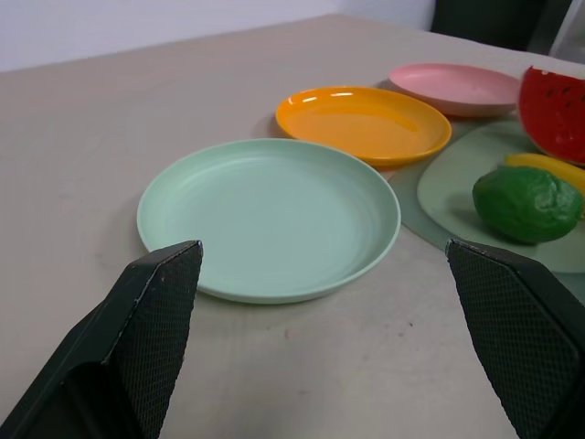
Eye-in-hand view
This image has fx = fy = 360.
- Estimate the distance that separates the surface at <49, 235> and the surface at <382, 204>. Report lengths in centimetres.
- About 24.3 centimetres.
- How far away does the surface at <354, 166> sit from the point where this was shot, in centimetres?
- I'd say 30.7 centimetres.
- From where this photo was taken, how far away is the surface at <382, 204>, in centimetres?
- I'd say 27.2 centimetres.
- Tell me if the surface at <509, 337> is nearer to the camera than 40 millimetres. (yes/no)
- no
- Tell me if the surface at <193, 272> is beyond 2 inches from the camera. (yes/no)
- yes
